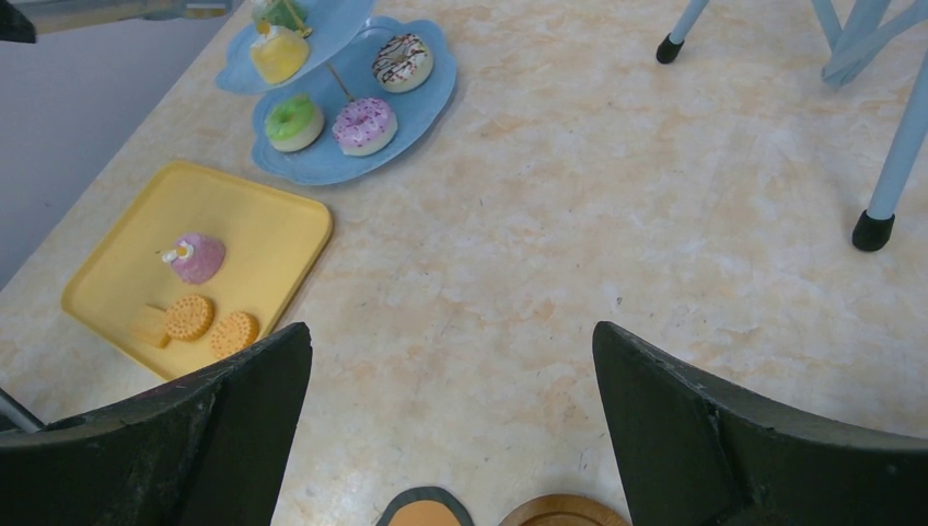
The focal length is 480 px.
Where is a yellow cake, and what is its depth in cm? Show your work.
Position in the image: (278, 48)
Edge pixels: (268, 83), (287, 29)
Apparent size = sqrt((287 - 268)^2 + (83 - 29)^2) = 57 px
True size: about 5.2 cm
Depth = focal length * true size / apparent size = 480 * 5.2 / 57 = 43.8 cm
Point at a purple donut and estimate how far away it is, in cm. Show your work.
Position in the image: (362, 121)
Edge pixels: (334, 138), (388, 106)
Apparent size = sqrt((388 - 334)^2 + (138 - 106)^2) = 63 px
True size: about 6.6 cm
Depth = focal length * true size / apparent size = 480 * 6.6 / 63 = 50.3 cm
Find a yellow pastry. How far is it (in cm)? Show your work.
Position in the image: (188, 320)
Edge pixels: (186, 339), (193, 294)
Apparent size = sqrt((193 - 186)^2 + (339 - 294)^2) = 46 px
True size: about 4.7 cm
Depth = focal length * true size / apparent size = 480 * 4.7 / 46 = 49.0 cm
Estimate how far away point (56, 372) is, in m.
0.51
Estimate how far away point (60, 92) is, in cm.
65.8
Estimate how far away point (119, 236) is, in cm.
57.9
